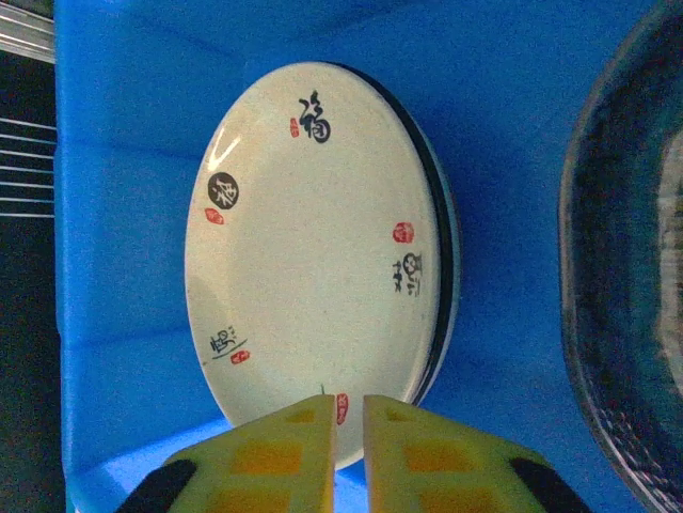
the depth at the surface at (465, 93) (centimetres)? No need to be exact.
Close to 15 centimetres.
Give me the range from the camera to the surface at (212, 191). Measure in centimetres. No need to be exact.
Approximately 20 centimetres.
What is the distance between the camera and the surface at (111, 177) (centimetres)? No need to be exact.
Somewhere near 20 centimetres.
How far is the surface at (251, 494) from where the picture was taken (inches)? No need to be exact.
It's roughly 2 inches from the lens.
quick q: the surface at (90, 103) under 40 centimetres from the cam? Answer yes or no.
Yes.
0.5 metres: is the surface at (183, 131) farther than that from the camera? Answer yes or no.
No.
